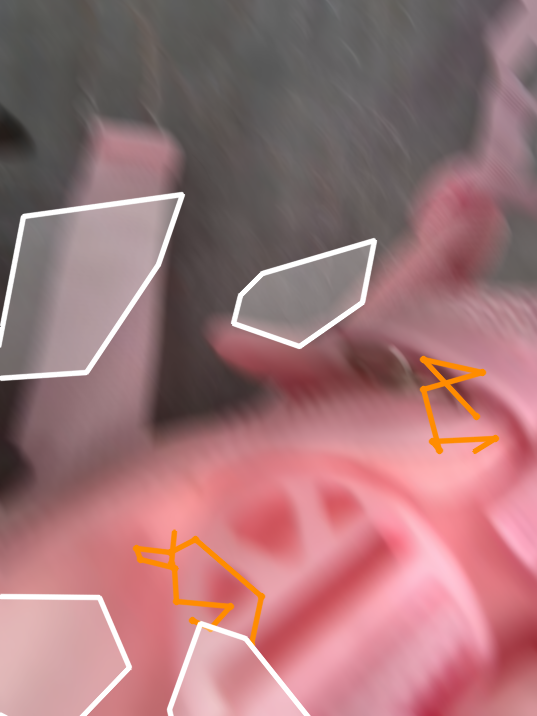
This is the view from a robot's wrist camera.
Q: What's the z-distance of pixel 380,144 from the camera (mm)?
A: 218 mm
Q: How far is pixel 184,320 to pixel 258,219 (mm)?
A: 52 mm
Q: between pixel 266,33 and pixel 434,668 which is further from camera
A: pixel 266,33
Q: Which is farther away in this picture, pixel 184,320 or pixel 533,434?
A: pixel 184,320
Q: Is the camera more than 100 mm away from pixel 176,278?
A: yes
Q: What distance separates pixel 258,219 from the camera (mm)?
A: 192 mm
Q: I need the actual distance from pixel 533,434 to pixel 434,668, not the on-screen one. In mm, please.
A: 40 mm
